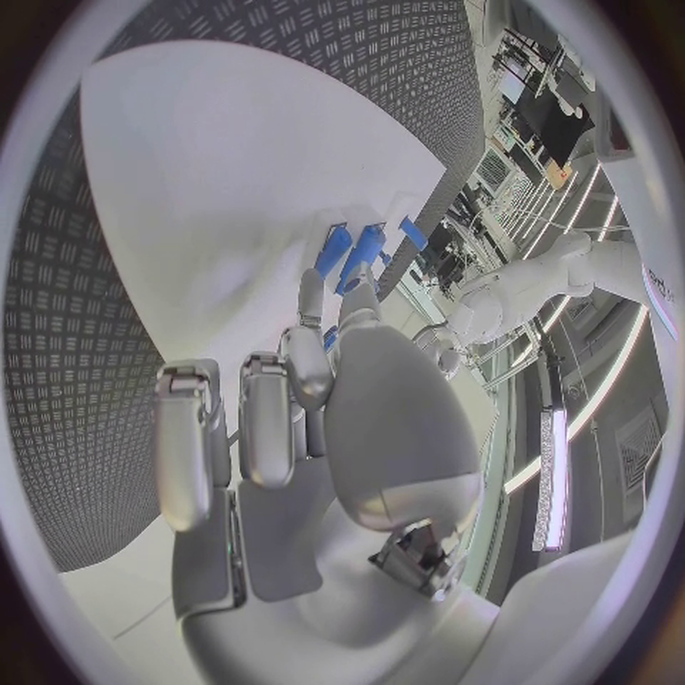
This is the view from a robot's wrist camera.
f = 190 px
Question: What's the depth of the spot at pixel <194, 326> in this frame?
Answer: It's about 9.5cm away.

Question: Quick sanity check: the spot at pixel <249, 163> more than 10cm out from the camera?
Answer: No

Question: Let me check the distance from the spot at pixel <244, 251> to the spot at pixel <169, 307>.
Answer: About 4.6cm apart.

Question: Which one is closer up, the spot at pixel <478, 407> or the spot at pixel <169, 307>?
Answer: The spot at pixel <169, 307> is in front.

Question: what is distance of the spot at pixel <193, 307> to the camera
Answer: The camera is 8.7cm from the spot at pixel <193, 307>.

